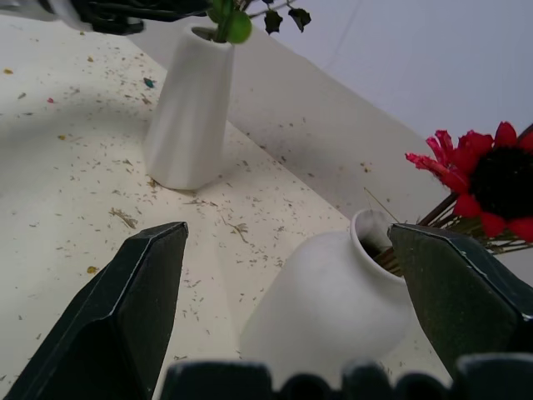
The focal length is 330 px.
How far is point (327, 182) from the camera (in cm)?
43.0
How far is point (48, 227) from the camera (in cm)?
24.9
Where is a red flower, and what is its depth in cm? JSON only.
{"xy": [487, 170], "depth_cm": 13.4}
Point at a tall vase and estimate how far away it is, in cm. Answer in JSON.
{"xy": [187, 127], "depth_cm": 28.0}
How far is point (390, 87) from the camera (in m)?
0.681
